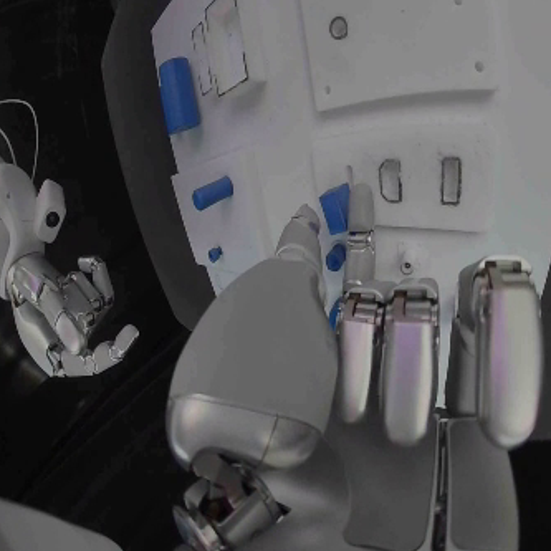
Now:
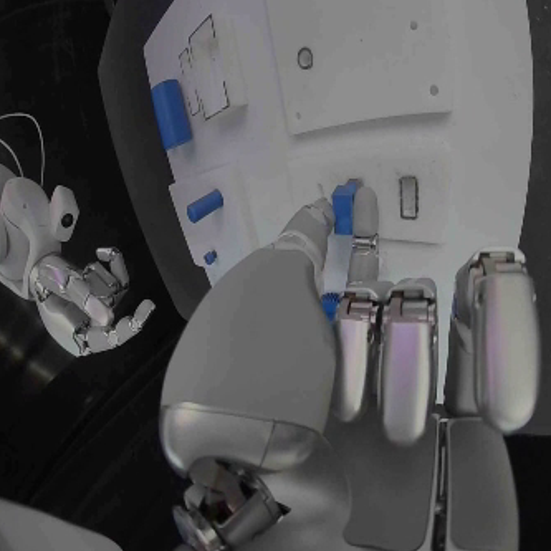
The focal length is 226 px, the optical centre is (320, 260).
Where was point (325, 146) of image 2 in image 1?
[356, 125]
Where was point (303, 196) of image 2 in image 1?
[329, 180]
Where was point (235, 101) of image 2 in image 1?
[254, 76]
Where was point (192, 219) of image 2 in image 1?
[198, 206]
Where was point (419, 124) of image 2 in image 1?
[461, 103]
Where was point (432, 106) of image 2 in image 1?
[477, 83]
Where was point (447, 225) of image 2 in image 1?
[489, 212]
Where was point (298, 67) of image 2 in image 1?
[330, 36]
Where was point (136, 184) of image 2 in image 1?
[136, 179]
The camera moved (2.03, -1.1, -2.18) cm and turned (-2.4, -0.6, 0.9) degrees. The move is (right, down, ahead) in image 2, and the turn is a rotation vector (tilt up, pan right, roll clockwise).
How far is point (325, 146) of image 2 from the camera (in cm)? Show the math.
Same point in image 1: (356, 125)
Lens distortion: too large to triangulate
Depth ~ 15.5 cm
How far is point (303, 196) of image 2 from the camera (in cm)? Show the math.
Same point in image 1: (329, 180)
Lens distortion: too large to triangulate
Depth ~ 17.5 cm
